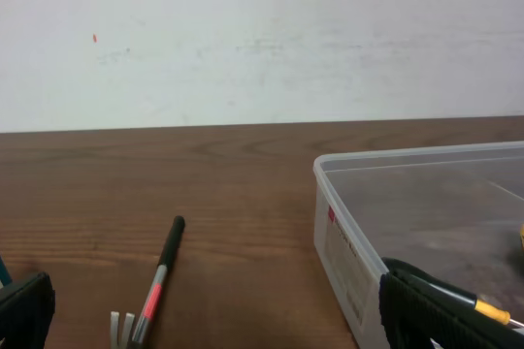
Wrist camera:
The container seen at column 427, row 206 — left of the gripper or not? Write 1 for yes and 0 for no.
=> 0
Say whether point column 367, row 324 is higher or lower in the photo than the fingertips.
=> lower
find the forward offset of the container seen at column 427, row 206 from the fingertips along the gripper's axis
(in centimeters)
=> 23.6 cm
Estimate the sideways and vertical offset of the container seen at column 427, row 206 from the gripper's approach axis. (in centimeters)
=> right: 23.3 cm / down: 11.9 cm
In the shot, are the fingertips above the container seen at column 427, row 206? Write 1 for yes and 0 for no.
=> 0
